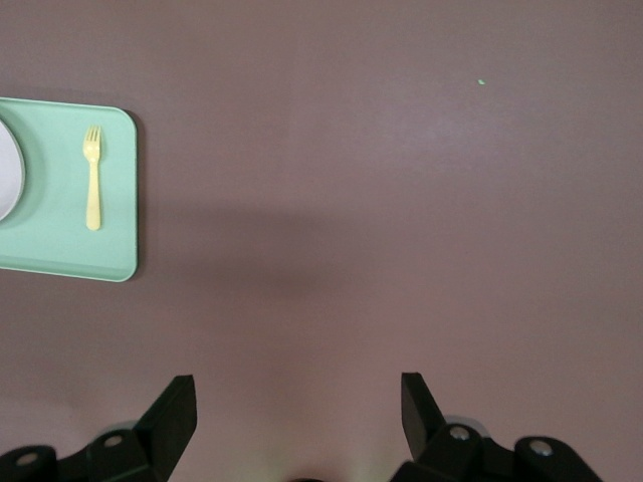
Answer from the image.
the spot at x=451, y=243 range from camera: 0.560 meters
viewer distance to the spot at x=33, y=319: 0.653 meters
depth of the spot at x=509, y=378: 0.592 meters
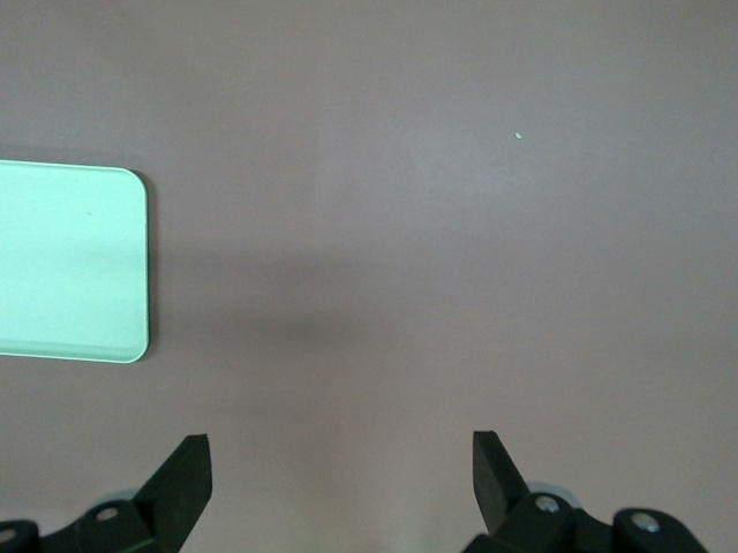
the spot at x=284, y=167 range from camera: 0.576 meters
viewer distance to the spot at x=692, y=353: 0.601 meters
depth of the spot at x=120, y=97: 0.567 meters
